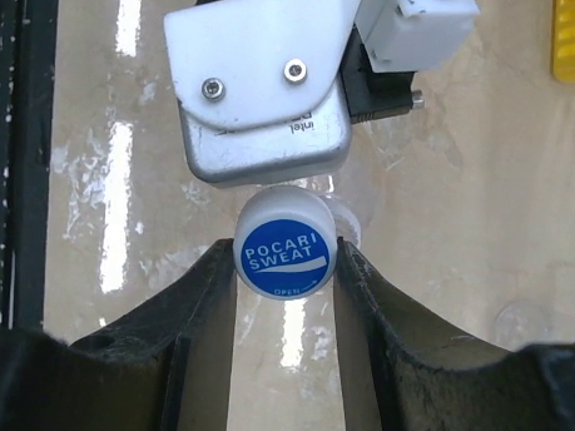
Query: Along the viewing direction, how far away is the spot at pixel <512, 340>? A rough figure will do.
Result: Approximately 440 mm.
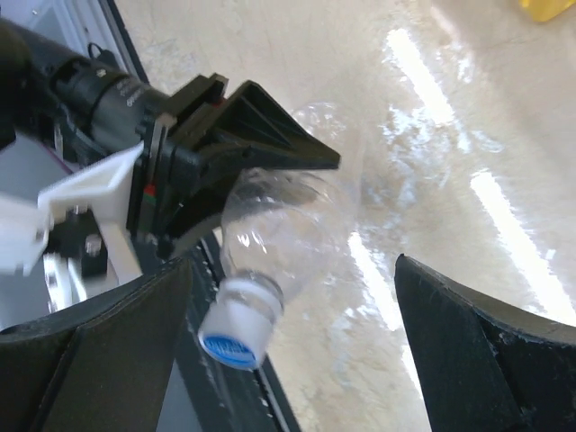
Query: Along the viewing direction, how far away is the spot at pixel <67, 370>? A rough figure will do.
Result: Approximately 71 mm.
